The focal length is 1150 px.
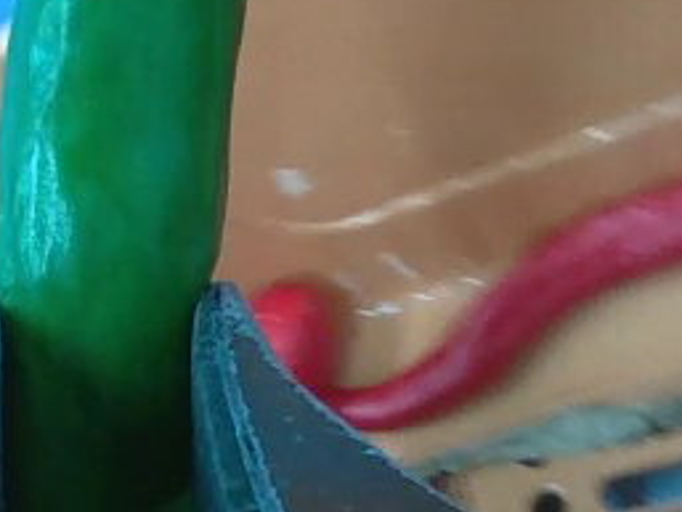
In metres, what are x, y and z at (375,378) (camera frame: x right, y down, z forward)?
(0.008, 0.034, 0.333)

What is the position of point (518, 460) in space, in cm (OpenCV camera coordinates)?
(4.4, 5.2, 31.5)

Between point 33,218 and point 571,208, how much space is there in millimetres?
211

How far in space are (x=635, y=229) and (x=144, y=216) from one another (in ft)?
0.67

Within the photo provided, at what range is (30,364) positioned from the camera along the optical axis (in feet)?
0.41

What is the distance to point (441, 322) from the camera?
1.099ft

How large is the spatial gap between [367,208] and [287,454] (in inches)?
8.73

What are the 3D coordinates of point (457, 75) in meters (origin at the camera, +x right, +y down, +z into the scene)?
(0.026, -0.042, 0.275)

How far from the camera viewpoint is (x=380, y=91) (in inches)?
10.88

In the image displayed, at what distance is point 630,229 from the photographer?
0.31m

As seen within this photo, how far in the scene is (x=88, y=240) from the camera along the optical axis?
0.408 ft

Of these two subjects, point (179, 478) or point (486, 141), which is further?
point (486, 141)

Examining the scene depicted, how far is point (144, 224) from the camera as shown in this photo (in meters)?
0.13

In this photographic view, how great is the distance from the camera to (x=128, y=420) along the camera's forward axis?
5.05 inches

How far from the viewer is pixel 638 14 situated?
264 millimetres

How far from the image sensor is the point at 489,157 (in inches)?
11.89

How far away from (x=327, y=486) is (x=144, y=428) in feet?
0.16

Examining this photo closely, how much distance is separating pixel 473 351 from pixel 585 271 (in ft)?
0.12

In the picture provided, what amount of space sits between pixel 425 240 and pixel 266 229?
0.04 metres
